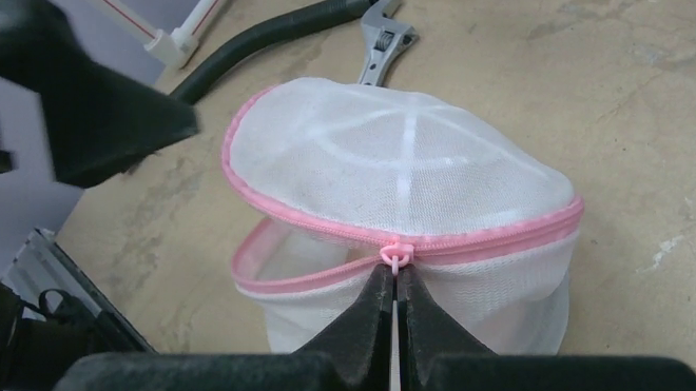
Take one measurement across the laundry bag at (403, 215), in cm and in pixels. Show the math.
True size ≈ 11.0 cm
Endpoints: (264, 214), (580, 217)
Size in the image = √((580 - 264)² + (217 - 214)²) = 316 px
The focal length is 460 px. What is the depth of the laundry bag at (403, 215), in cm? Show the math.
Distance from the camera = focal length × true size / size in the image = 460 × 11.0 / 316 = 16.0 cm
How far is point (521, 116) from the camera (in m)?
0.32
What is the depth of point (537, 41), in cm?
33.9
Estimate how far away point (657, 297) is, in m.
0.23
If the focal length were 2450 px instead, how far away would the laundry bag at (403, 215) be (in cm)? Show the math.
Distance from the camera = focal length × true size / size in the image = 2450 × 11.0 / 316 = 85.3 cm
